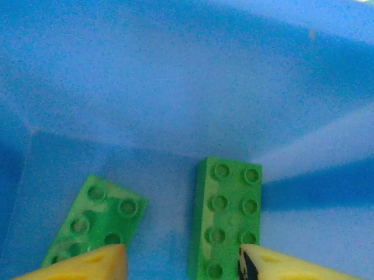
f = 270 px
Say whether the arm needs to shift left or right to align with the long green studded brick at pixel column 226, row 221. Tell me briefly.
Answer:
Easy: right.
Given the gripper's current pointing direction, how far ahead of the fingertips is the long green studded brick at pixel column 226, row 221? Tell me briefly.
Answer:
Something like 39 mm.
